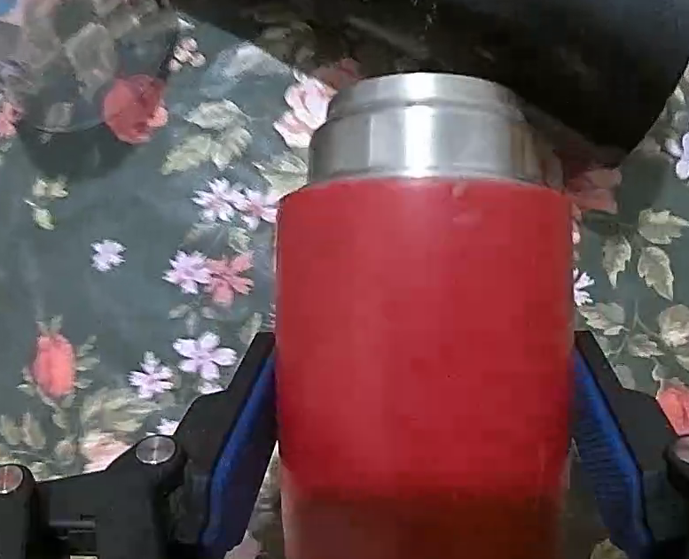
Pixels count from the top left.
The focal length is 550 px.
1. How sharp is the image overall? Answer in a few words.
Somewhat soft and grainy.
2. Roughly how far is the surface at 612,323 from the red cup at 426,389 in the actual scene in m? Number only.
0.09
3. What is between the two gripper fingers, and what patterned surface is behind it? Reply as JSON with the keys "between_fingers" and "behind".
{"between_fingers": "red container with a silver metal rim", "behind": "dark green floral surface"}
4. Judging by depth only, is the surface at 612,323 nearer to the viewer than the surface at 473,446?
no
5. hey which is further back, the surface at 371,278 or the surface at 20,395
surface at 20,395
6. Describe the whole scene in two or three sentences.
A gripper with black and blue fingers is on either side of a red cylindrical container with a silver metal top. Behind it is a dark green surface printed with pink, red and lilac flowers and pale leaves. A large dark object is at the top right, and something transparent is at the top left.
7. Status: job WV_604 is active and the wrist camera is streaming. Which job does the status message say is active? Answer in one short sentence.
The active job is WV_604.
